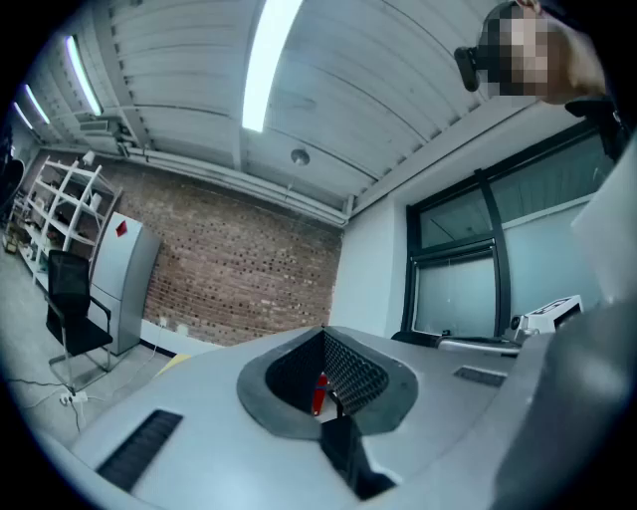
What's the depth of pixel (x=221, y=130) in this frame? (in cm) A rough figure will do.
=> 130 cm.
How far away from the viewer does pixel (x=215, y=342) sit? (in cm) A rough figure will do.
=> 147 cm.
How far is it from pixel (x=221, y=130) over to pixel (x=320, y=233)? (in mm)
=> 1973 mm.
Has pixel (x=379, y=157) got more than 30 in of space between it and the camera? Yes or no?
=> Yes.
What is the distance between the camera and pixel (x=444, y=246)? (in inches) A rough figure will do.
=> 45 in.
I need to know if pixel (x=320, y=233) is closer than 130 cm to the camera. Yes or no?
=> No.
